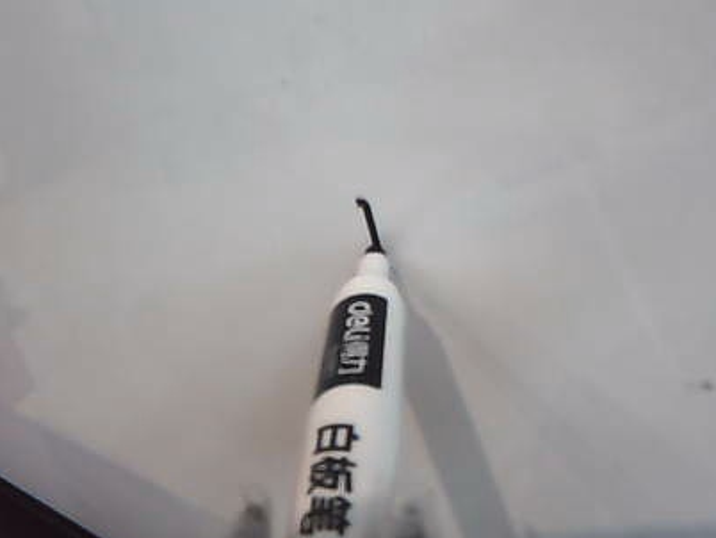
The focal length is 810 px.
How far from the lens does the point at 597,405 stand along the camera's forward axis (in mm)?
170

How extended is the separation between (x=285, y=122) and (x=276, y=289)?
52 millimetres

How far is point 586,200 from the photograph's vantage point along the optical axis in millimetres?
146

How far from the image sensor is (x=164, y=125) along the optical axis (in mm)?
214

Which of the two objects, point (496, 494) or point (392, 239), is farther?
point (496, 494)

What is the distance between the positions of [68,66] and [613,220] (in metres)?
0.161

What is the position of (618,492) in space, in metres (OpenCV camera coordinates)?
(0.057, 0.049, 0.179)

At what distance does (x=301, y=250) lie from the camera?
20.5 centimetres

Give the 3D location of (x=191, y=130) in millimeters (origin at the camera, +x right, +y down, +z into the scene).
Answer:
(-42, -35, 208)

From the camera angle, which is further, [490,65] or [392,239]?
[392,239]

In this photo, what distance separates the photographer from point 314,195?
192 millimetres

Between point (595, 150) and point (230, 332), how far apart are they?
0.137 meters

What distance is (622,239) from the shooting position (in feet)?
0.478

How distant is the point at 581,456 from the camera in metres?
0.180

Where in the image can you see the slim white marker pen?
(339,469)

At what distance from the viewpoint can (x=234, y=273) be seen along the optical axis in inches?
9.00

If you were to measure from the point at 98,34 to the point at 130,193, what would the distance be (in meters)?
0.048

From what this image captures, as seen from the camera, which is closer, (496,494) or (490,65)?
(490,65)
